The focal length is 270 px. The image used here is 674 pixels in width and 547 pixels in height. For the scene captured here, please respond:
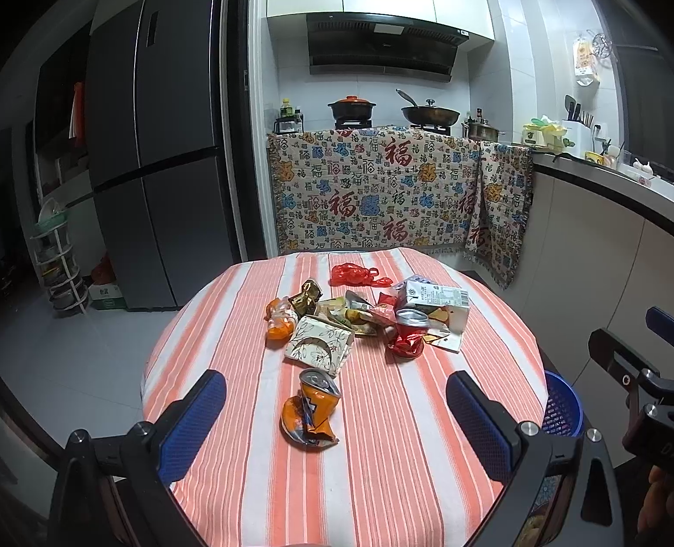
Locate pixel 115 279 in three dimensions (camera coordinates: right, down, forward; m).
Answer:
(-1.410, 0.009, 1.261)

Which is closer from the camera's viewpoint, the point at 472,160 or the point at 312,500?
the point at 312,500

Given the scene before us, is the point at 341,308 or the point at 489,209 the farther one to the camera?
the point at 489,209

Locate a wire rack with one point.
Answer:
[56,266]

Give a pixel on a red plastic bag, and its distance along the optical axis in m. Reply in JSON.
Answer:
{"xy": [355, 274], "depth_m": 0.537}

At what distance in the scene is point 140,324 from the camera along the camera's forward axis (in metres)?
1.25

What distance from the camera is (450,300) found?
405 millimetres

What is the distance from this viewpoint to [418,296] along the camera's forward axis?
404 mm

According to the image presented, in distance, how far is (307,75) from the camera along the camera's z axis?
1345 millimetres

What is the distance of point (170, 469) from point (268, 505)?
205 mm

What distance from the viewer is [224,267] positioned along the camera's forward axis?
1224 millimetres

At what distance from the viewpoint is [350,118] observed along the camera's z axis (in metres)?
1.23

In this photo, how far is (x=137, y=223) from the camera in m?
1.07

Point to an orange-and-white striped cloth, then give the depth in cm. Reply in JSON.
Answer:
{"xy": [383, 470], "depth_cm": 21.6}

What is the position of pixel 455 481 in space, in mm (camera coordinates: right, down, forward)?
(126, 213, 192)

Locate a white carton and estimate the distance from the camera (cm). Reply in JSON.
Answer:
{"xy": [435, 298], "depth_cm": 40.4}

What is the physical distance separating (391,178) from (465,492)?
1.12 metres

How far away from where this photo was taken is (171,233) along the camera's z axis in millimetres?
1122

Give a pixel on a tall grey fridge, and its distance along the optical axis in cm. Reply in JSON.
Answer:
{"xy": [161, 166], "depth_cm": 96.5}

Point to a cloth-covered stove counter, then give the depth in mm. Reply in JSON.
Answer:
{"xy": [383, 196], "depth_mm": 1134}

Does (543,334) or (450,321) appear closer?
(450,321)

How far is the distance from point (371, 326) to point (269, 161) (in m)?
0.92

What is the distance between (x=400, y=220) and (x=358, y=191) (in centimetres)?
24.0
